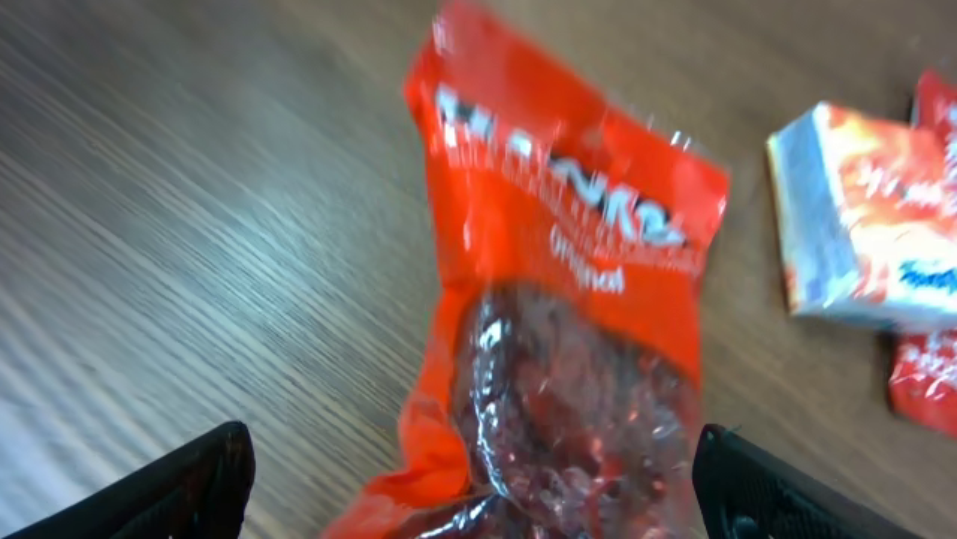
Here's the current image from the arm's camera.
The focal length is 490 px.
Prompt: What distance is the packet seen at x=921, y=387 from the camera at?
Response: 16.9 cm.

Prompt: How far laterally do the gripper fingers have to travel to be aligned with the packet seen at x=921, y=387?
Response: Right 15.7 cm.

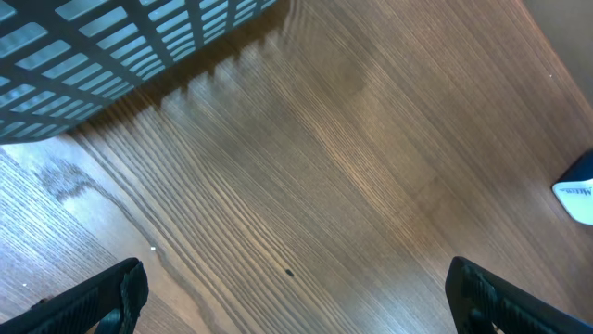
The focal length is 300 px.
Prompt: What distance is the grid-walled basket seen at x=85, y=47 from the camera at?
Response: 18.0 cm.

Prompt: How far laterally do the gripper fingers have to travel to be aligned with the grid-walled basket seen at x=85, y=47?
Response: Left 12.7 cm.

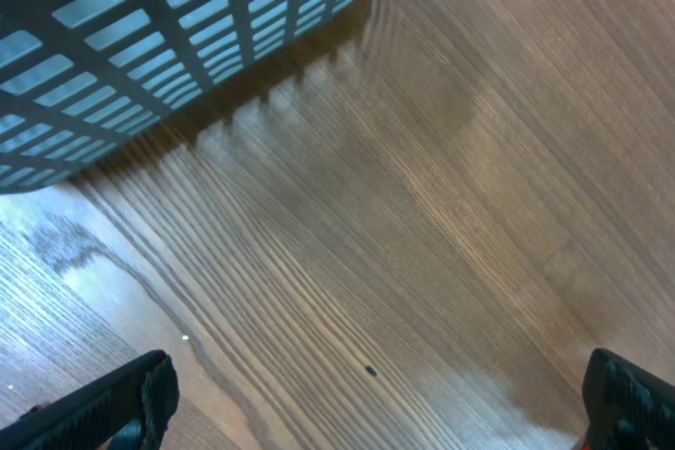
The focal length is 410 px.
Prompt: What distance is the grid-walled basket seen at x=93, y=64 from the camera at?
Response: 18.0 cm.

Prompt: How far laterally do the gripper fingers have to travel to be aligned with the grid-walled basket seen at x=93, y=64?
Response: Left 12.7 cm.

